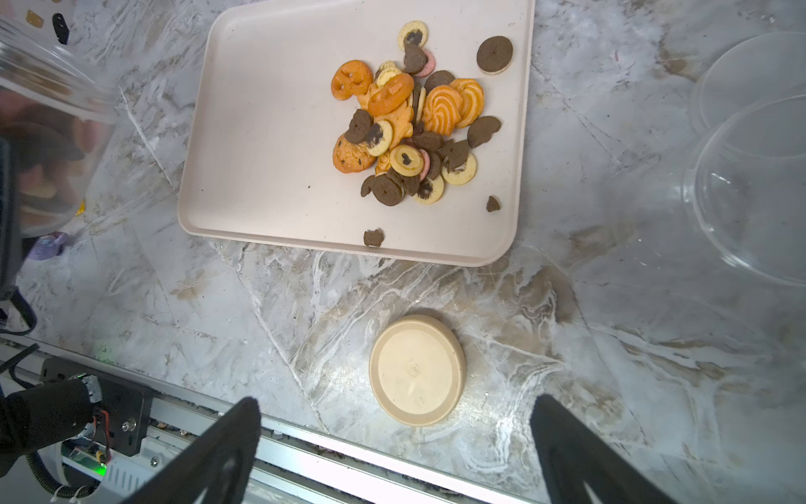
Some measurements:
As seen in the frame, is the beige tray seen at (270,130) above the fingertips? yes
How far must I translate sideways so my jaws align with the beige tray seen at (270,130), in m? left 0.148 m
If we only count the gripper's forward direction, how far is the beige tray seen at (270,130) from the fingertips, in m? roughly 0.285 m
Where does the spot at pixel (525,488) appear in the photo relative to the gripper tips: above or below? below
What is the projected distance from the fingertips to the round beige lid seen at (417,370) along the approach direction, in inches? roughly 4.2 in
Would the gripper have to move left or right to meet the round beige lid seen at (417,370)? right
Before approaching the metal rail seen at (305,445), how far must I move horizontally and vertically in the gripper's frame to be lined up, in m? left 0.091 m / down 0.196 m
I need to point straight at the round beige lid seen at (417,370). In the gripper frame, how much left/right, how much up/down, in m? right 0.016 m / down 0.102 m
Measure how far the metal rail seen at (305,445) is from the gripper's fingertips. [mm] roughly 240 mm
